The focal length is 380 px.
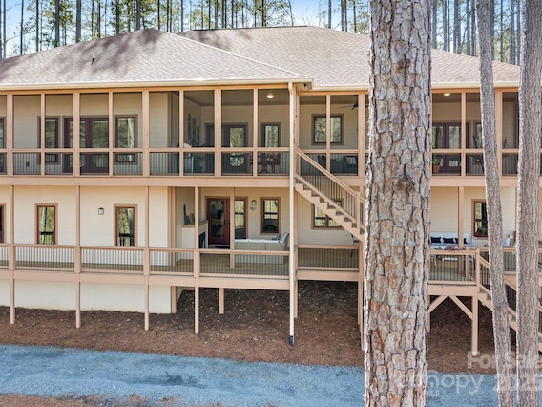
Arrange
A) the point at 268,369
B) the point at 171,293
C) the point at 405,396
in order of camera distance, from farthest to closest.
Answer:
the point at 171,293 → the point at 268,369 → the point at 405,396

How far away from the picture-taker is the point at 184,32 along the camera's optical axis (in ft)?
60.1

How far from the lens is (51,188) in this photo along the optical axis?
1307 cm

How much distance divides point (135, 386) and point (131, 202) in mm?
5952

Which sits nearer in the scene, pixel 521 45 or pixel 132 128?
pixel 521 45

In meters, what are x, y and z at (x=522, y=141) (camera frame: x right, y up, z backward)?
(4.91, 1.20, -7.66)

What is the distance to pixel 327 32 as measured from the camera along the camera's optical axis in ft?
59.7

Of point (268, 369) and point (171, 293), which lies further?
point (171, 293)

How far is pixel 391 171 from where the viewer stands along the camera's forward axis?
2763 millimetres

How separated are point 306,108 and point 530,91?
8.21m

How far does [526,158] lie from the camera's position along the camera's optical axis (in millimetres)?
7578

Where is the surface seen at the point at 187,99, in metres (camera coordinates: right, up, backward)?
(-3.11, 3.84, -14.19)

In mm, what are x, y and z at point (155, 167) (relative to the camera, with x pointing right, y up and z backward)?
(-3754, 1155, -12330)

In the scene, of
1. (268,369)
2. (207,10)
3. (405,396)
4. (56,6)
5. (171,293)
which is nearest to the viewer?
(405,396)

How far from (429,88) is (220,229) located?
12.6m

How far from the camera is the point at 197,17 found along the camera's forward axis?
104ft

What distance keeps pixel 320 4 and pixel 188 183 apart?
78.9 feet

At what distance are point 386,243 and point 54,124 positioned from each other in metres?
14.1

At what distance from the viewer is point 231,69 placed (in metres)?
11.7

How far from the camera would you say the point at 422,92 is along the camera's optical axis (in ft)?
9.11

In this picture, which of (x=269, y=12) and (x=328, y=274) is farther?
(x=269, y=12)

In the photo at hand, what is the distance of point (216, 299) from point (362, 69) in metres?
9.50

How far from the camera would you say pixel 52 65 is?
13500 millimetres
